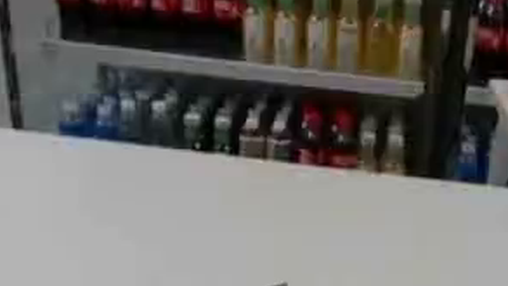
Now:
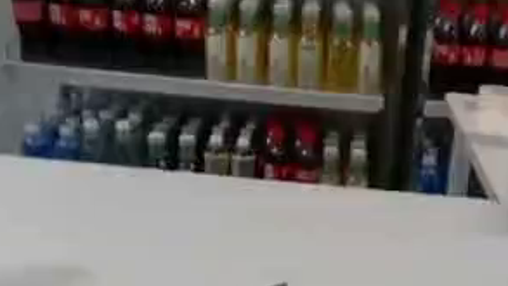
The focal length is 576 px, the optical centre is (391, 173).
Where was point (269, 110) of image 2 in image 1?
[307, 93]
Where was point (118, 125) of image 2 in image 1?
[155, 106]
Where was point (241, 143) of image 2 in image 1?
[277, 126]
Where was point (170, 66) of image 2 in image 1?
[208, 47]
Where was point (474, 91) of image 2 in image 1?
out of view
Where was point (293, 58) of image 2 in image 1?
[332, 40]
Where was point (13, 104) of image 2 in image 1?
[51, 83]
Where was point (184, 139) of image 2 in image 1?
[220, 121]
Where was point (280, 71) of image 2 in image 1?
[318, 54]
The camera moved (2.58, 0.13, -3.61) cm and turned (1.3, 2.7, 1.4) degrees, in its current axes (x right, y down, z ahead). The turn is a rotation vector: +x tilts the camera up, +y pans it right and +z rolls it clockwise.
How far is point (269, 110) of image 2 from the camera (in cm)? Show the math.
In image 1: (307, 93)
Lens distortion: small
Without the rotation = (307, 93) rotated by (-1.3, -2.7, -1.4) degrees = (278, 108)
Disparity in x = 278 − 269 = 9 px, too small to triangulate
Depth ≈ 158.0 cm
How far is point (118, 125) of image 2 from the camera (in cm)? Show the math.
In image 1: (155, 106)
Lens distortion: small
Without the rotation = (155, 106) rotated by (-1.3, -2.7, -1.4) degrees = (122, 124)
Disparity in x = 122 − 118 = 4 px, too small to triangulate
Depth ≈ 140.2 cm
